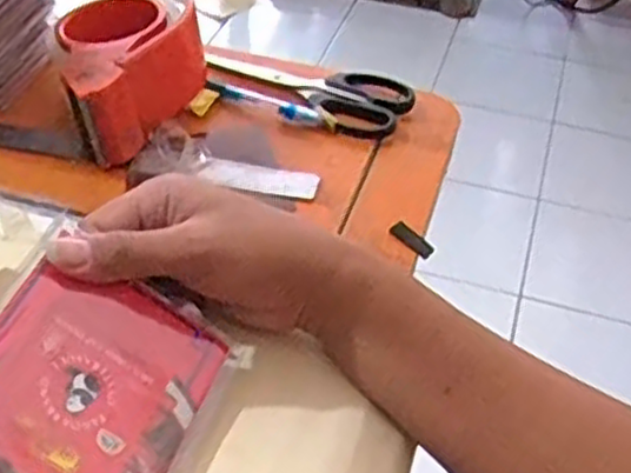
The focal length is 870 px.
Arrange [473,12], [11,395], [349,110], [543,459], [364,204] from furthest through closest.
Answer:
[473,12], [349,110], [364,204], [543,459], [11,395]

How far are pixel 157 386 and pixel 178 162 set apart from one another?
21.9cm

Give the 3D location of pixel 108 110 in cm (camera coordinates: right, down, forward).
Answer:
(-13.3, -8.1, 55.6)

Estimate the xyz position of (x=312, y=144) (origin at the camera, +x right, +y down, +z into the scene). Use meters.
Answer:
(-0.002, -0.066, 0.619)

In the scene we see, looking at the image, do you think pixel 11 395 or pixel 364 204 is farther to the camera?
pixel 364 204

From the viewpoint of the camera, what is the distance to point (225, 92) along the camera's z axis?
2.149 feet

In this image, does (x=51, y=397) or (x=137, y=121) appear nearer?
(x=51, y=397)

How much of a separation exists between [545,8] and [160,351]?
97.56 inches

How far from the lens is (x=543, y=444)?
1.405ft

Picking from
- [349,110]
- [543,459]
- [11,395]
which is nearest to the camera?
[11,395]

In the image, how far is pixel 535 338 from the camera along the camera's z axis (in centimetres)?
171.5

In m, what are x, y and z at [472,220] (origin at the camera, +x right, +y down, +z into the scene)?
(0.379, -0.038, 2.093)

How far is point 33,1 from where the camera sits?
2.127 ft

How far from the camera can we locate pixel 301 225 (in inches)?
17.22

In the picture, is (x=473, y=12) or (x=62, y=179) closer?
(x=62, y=179)

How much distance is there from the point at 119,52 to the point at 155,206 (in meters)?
0.191

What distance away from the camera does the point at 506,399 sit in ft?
1.425

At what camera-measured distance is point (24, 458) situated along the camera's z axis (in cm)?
36.9

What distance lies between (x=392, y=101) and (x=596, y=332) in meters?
1.138

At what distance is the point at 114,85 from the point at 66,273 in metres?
0.183

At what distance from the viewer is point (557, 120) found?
223.5 cm

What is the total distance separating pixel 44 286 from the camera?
0.415m

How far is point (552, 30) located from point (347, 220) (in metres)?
2.240
